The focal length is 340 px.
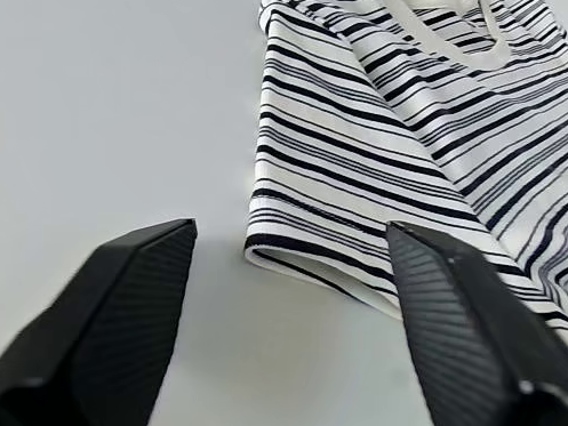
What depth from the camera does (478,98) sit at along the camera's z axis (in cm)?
21.0

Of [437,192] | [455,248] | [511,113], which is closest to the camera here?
[455,248]

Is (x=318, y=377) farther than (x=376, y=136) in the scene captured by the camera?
No

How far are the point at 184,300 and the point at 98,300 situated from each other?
3.1 centimetres

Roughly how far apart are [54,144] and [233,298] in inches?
2.91

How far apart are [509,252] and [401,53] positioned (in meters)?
0.128

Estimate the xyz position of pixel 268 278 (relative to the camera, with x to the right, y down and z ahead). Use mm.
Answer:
(-5, 21, 111)

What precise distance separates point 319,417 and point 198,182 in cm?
8.2

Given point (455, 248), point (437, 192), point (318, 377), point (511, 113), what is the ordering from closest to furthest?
point (455, 248), point (318, 377), point (437, 192), point (511, 113)

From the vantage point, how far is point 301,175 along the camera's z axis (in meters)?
0.132

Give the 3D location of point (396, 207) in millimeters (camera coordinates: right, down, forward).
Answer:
(46, -2, 139)

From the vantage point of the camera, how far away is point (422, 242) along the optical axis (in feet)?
0.246

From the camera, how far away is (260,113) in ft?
0.482

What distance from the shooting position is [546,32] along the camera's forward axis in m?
0.301

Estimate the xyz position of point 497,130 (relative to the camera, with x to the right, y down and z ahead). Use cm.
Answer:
(12.7, -4.9, 19.9)

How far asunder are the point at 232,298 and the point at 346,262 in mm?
40

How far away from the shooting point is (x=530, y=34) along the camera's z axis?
0.968 feet

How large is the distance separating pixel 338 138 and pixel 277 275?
6.8cm

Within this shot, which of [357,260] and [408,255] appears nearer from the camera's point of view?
[408,255]

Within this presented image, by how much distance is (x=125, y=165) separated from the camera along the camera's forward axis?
0.115 metres

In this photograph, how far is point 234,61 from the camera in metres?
0.159

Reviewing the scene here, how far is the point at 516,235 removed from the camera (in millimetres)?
161

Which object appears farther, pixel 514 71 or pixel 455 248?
pixel 514 71
